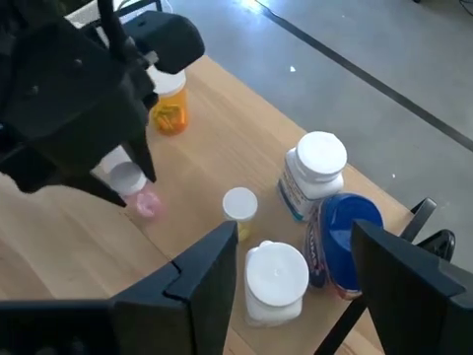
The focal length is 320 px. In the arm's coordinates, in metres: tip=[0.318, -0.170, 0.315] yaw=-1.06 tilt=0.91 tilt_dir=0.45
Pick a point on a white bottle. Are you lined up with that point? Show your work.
White bottle: at (276, 281)
Where the gripper would land if it went straight down: (274, 291)
Error right in the image ≈ 0.001 m
Error up in the image ≈ 0.006 m
Image right, in the arm's axes = (cos(yaw), sin(yaw)) = (cos(-1.06), sin(-1.06)) = (0.489, -0.872)
Image up, in the arm's axes = (-sin(yaw), cos(yaw)) = (0.872, 0.489)
Move = error right · image right + error up · image up = 0.001 · (0.489, -0.872) + 0.006 · (0.872, 0.489) = (0.006, 0.002) m
New position = tip + move = (0.318, -0.170) + (0.006, 0.002) = (0.324, -0.168) m
Length of the move = √(0.006² + 0.002²) = 0.006 m
Lined up (within 0.02 m)? 0.006 < 0.02, so yes
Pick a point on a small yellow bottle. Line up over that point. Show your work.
Small yellow bottle: at (239, 209)
Where the gripper would land if it went straight down: (274, 291)
Error right in the image ≈ -0.023 m
Error up in the image ≈ 0.062 m
Image right, in the arm's axes = (cos(yaw), sin(yaw)) = (cos(-1.06), sin(-1.06)) = (0.489, -0.872)
Image up, in the arm's axes = (-sin(yaw), cos(yaw)) = (0.872, 0.489)
Move = error right · image right + error up · image up = -0.023 · (0.489, -0.872) + 0.062 · (0.872, 0.489) = (0.043, 0.050) m
New position = tip + move = (0.318, -0.170) + (0.043, 0.050) = (0.361, -0.120) m
Length of the move = √(0.043² + 0.050²) = 0.066 m
Lined up to begin with (within 0.02 m)? 0.066 ≥ 0.02, so no
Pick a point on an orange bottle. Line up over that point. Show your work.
Orange bottle: at (169, 110)
Where the gripper would land if it went straight down: (274, 291)
Error right in the image ≈ -0.096 m
Error up in the image ≈ 0.175 m
Image right, in the arm's axes = (cos(yaw), sin(yaw)) = (cos(-1.06), sin(-1.06)) = (0.489, -0.872)
Image up, in the arm's axes = (-sin(yaw), cos(yaw)) = (0.872, 0.489)
Move = error right · image right + error up · image up = -0.096 · (0.489, -0.872) + 0.175 · (0.872, 0.489) = (0.106, 0.169) m
New position = tip + move = (0.318, -0.170) + (0.106, 0.169) = (0.424, -0.001) m
Length of the move = √(0.106² + 0.169²) = 0.199 m
Lined up to begin with (within 0.02 m)? 0.199 ≥ 0.02, so no
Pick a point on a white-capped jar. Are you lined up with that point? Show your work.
White-capped jar: at (314, 173)
Where the gripper would land if it went straight down: (274, 291)
Error right in the image ≈ 0.031 m
Error up in the image ≈ 0.084 m
Image right, in the arm's axes = (cos(yaw), sin(yaw)) = (cos(-1.06), sin(-1.06)) = (0.489, -0.872)
Image up, in the arm's axes = (-sin(yaw), cos(yaw)) = (0.872, 0.489)
Move = error right · image right + error up · image up = 0.031 · (0.489, -0.872) + 0.084 · (0.872, 0.489) = (0.088, 0.014) m
New position = tip + move = (0.318, -0.170) + (0.088, 0.014) = (0.406, -0.156) m
Length of the move = √(0.088² + 0.014²) = 0.089 m
Lined up (within 0.02 m)? 0.089 ≥ 0.02, so no
